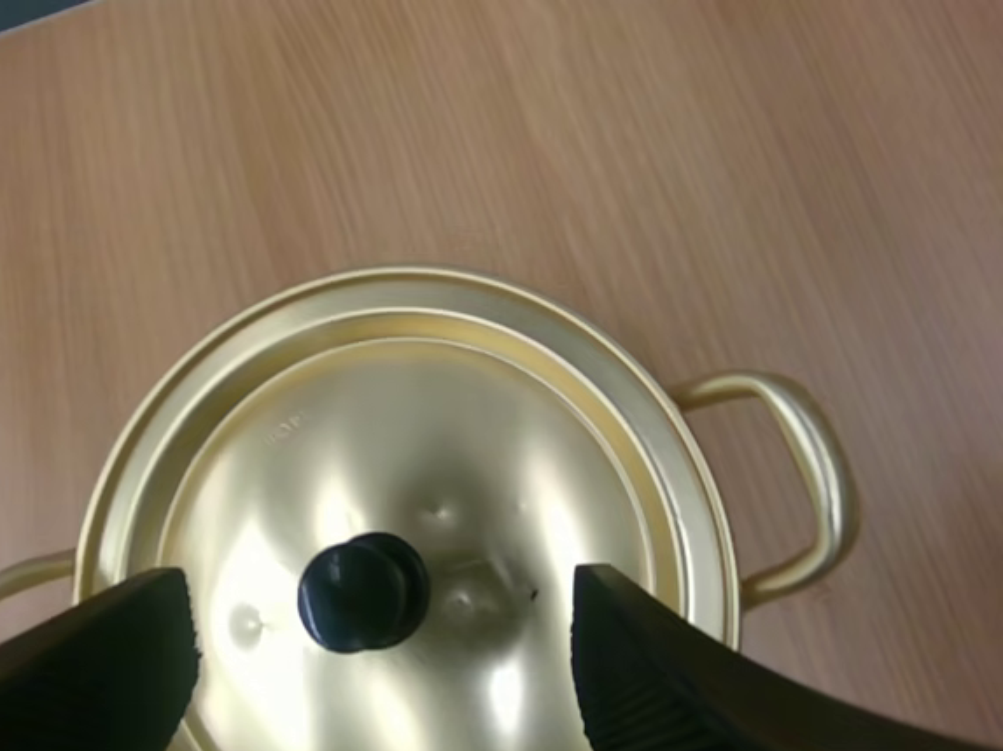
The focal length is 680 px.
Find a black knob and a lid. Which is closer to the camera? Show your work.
Black knob: pixel (364, 594), depth ≈ 14.3 cm
Lid: pixel (461, 440), depth ≈ 18.0 cm
Depths: 14.3 < 18.0
Closer: black knob
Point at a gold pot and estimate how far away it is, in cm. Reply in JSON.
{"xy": [830, 484], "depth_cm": 14.3}
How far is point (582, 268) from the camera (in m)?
0.260
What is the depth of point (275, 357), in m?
0.187
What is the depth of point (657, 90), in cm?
27.1
